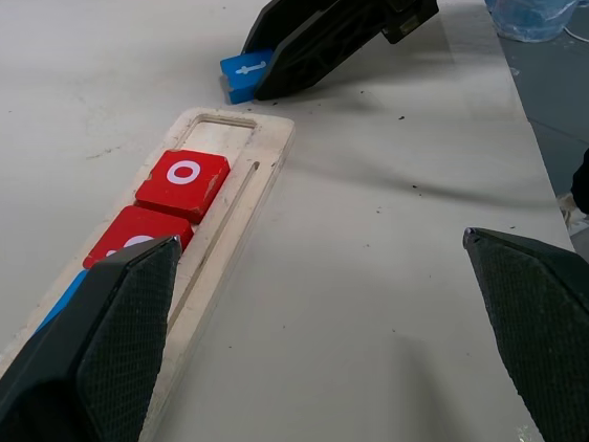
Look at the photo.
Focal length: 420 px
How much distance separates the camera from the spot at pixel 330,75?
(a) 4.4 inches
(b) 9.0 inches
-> b
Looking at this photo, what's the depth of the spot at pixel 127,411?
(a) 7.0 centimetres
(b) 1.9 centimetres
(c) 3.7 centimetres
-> a
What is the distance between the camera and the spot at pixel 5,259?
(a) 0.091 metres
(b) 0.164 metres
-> b
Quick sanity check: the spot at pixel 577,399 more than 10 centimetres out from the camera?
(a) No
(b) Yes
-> a
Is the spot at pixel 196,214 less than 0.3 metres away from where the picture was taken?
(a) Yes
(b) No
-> a
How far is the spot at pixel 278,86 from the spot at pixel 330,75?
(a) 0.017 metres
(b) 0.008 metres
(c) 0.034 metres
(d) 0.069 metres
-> c
